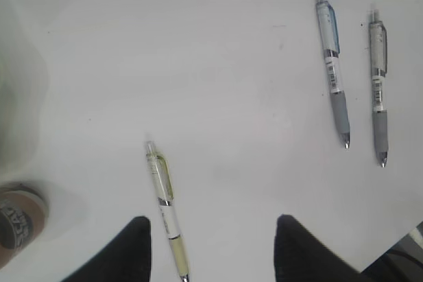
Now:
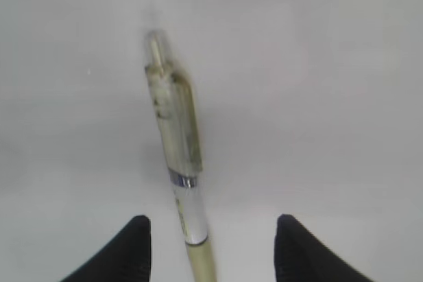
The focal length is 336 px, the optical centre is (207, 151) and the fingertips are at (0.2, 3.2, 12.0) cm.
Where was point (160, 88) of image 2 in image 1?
[152, 161]
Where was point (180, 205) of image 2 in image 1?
[164, 215]
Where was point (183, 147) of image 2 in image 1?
[164, 187]
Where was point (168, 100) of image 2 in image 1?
[156, 166]
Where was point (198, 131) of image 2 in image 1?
[170, 180]
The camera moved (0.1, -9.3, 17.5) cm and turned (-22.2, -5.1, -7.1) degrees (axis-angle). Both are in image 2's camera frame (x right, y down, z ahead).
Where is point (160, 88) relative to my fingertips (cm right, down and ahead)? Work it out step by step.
Match in image 1: (152, 161)
Lens distortion: small
Corrected for the turn = (152, 161) rotated by (22.2, 5.1, 7.1) degrees = (188, 21)
Shift in y = 21 − 88 = -67 px
Pixels from centre = 21 − 151 = -130 px
Depth = (focal length × move down − pixels from centre × move ahead) / shift = (336 × (-9.3) − (-130) × 17.5) / (-67) = (-3124.8 − (-2275)) / (-67) = -849.8 / (-67) = 12.7 cm
Right of the camera = (x − centre x) × depth / focal length = (160 − 207) × 12.7 / 336 = -1.8 cm
Down from the camera = (y − centre y) × depth / focal length = (88 − 151) × 12.7 / 336 = -2.4 cm
Offset = (right, down, depth) − fingertips = (-1.8, -2.4, 12.7) − (0.2, 3.2, 12.0) = (-2.0, -5.6, 0.7) cm
Between the fingers? no
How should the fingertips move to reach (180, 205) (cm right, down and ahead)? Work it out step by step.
Match in image 1: (164, 215)
Lens distortion: small
Corrected for the turn = (164, 215) rotated by (22.2, 5.1, 7.1) degrees = (195, 79)
Shift in y = 79 − 205 = -126 px
Pixels from centre = 79 − 151 = -72 px
Depth = (focal length × move down − pixels from centre × move ahead) / shift = (336 × (-9.3) − (-72) × 17.5) / (-126) = (-3124.8 − (-1260)) / (-126) = -1864.8 / (-126) = 14.8 cm
Right of the camera = (x − centre x) × depth / focal length = (180 − 207) × 14.8 / 336 = -1.2 cm
Down from the camera = (y − centre y) × depth / focal length = (205 − 151) × 14.8 / 336 = 2.4 cm
Offset = (right, down, depth) − fingertips = (-1.2, 2.4, 14.8) − (0.2, 3.2, 12.0) = (-1.4, -0.8, 2.8) cm
Between the fingers? no
